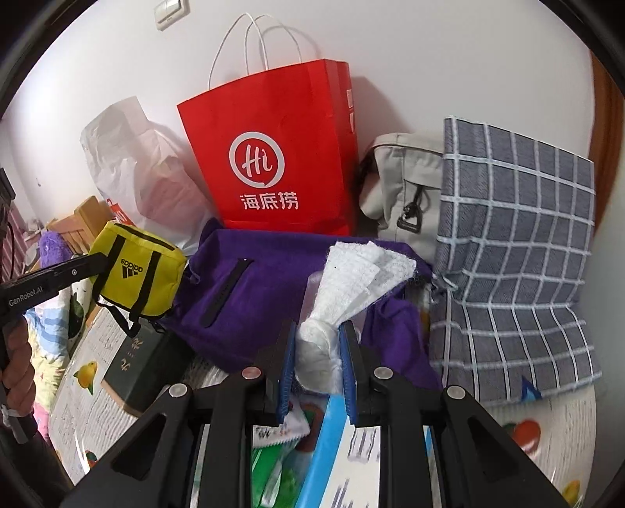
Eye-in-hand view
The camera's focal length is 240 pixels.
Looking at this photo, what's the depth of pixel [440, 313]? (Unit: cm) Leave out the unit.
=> 23.3
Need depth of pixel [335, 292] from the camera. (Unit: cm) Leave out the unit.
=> 12.6
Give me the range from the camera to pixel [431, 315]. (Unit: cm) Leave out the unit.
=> 24.6
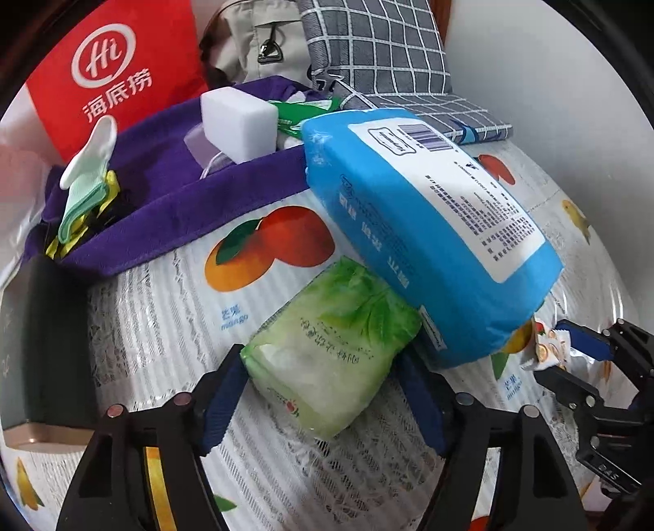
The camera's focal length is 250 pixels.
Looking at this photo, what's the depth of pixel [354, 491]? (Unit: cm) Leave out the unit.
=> 9.0
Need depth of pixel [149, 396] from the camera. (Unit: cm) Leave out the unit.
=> 10.8
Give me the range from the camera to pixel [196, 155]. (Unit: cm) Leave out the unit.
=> 19.7
